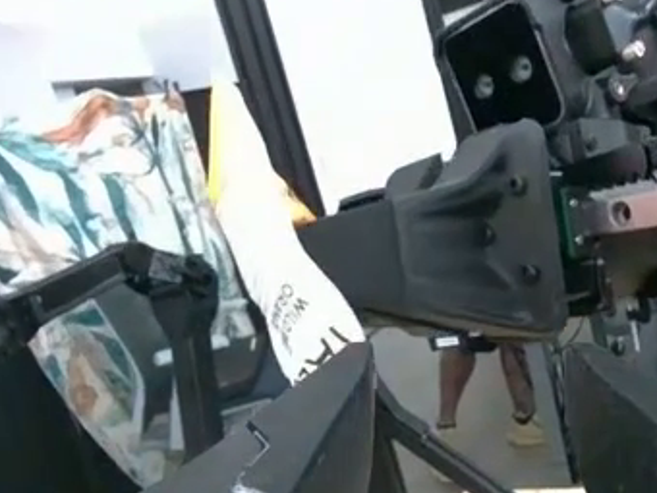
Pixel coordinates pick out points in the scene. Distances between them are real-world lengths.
* **line length the spot at pixel 283,420 to the spot at pixel 151,374:** 250.8 centimetres.
* **the spot at pixel 283,420-to-spot at pixel 225,124 depth gap:** 7.8 centimetres.
* **the spot at pixel 107,120 or the spot at pixel 151,374 in front:** The spot at pixel 151,374.
* **the spot at pixel 296,464 distance to camera:** 6.6 centimetres.
* **measured depth of the spot at pixel 18,422:** 254.0 centimetres.
* **viewer distance to the spot at pixel 513,28:** 19.3 centimetres.
* **Distance (the spot at pixel 107,120, the spot at pixel 18,422):** 130.3 centimetres.
